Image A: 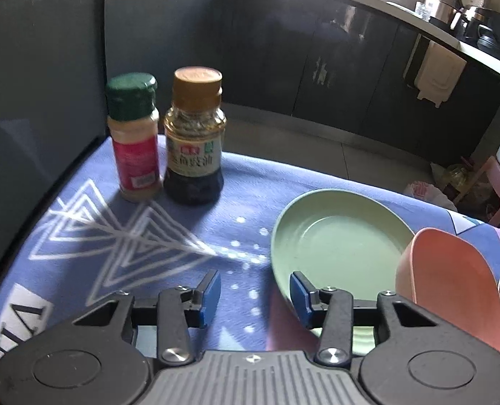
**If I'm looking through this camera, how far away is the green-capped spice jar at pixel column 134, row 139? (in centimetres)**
17

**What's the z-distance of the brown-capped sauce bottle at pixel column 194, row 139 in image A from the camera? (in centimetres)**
18

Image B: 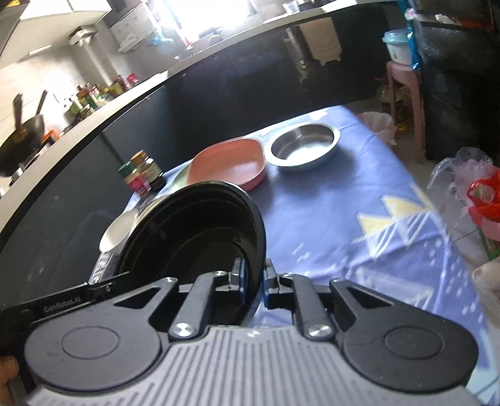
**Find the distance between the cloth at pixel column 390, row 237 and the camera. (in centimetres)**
21

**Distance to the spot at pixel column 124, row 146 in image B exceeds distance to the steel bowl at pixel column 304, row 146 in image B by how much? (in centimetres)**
39

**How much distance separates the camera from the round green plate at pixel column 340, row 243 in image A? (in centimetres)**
21

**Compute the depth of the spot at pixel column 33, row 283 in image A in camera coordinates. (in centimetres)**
14

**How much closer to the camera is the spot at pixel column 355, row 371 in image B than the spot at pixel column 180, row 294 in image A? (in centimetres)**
6

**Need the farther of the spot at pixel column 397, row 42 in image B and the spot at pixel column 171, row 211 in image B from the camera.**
spot at pixel column 397, row 42 in image B

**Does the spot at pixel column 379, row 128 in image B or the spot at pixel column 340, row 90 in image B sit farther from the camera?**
spot at pixel column 340, row 90 in image B

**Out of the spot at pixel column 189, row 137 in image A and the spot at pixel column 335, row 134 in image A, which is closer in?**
spot at pixel column 189, row 137 in image A

